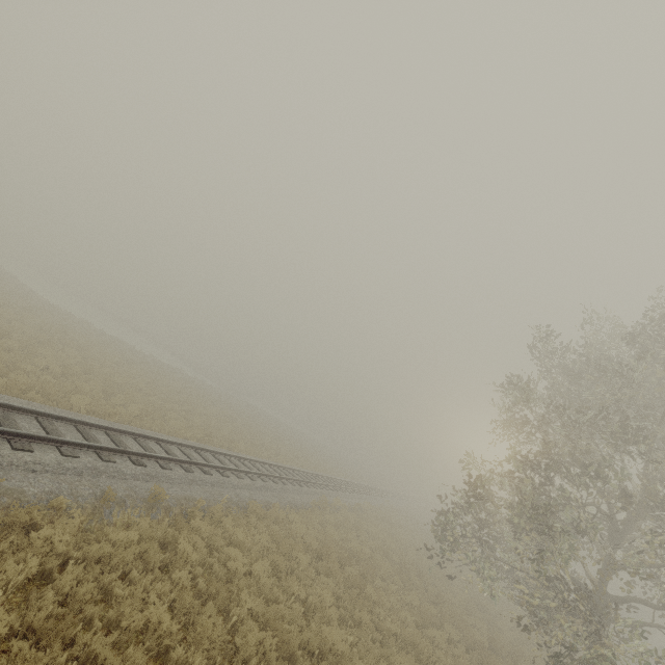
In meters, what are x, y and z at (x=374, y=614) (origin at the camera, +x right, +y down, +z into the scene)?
(1.32, 8.82, 10.39)

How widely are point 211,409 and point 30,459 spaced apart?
21.4m

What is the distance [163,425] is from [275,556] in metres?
9.30

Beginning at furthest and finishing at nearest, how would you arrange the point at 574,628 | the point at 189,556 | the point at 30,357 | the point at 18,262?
the point at 18,262 → the point at 30,357 → the point at 574,628 → the point at 189,556

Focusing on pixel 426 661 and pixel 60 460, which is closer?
pixel 60 460

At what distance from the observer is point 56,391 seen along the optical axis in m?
13.2

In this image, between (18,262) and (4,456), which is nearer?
(4,456)

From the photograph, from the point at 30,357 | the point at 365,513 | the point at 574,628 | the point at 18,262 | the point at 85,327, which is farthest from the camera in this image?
the point at 18,262

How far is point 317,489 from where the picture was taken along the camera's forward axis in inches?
858

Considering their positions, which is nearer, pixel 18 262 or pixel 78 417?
pixel 78 417

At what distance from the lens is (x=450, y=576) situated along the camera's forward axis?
1541 centimetres

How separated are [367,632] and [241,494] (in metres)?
6.50

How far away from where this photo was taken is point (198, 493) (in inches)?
446

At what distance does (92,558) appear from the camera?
6.48 meters

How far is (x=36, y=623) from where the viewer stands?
455cm

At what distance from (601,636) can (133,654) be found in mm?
12845

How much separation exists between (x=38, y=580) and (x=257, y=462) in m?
13.6

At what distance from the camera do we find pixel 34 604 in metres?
5.23

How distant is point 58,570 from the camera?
609cm

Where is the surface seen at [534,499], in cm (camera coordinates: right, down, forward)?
(704, 581, 1159)
